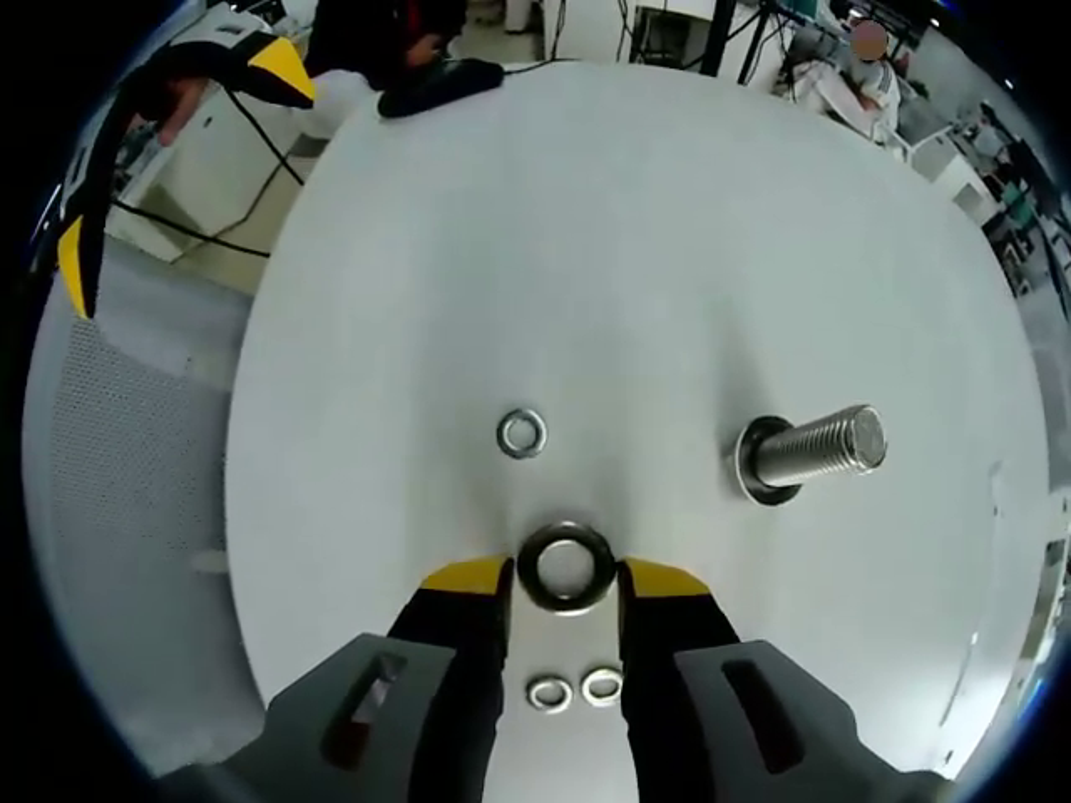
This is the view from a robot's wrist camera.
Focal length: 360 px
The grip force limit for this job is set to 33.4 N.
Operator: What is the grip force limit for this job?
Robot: 33.4 N
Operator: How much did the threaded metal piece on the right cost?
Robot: The photo can't show what it cost, so I can't tell.
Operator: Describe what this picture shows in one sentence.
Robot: A wide-angle view from a gripper with black and yellow fingertips shows it holding a metal ring over a white work surface, with smaller rings and a threaded bolt nearby and a cluttered room with people in the background.
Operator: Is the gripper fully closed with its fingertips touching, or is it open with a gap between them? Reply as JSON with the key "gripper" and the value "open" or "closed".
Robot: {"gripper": "open"}
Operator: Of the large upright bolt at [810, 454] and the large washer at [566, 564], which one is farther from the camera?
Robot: large washer
